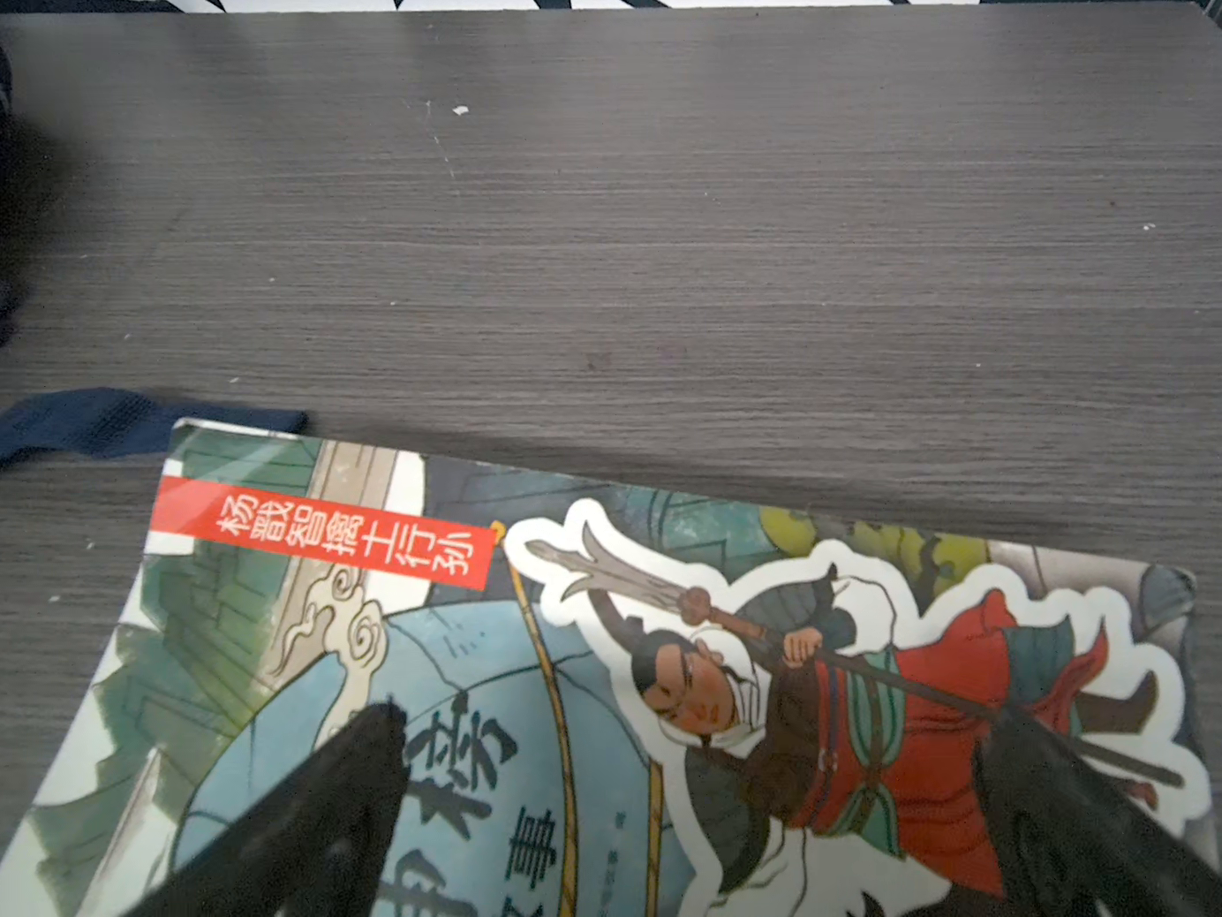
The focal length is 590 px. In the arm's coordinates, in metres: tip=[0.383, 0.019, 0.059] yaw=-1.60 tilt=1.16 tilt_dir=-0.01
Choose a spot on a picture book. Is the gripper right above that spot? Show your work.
Picture book: pixel (619, 684)
Where the gripper would land: (701, 767)
Error right in the image ≈ -0.017 m
Error up in the image ≈ 0.014 m
Image right, in the arm's axes = (cos(yaw), sin(yaw)) = (cos(-1.60), sin(-1.60)) = (-0.029, -1.000)
Image up, in the arm's axes = (-sin(yaw), cos(yaw)) = (1.000, -0.029)
Move = error right × image right + error up × image up = -0.017 × (-0.029, -1.000) + 0.014 × (1.000, -0.029) = (0.014, 0.017) m
Target = tip + move = (0.383, 0.019) + (0.014, 0.017) = (0.397, 0.036) m
Length of the move = √(0.014² + 0.017²) = 0.022 m
Lined up (within 0.02 m)? 0.022 ≥ 0.02, so no
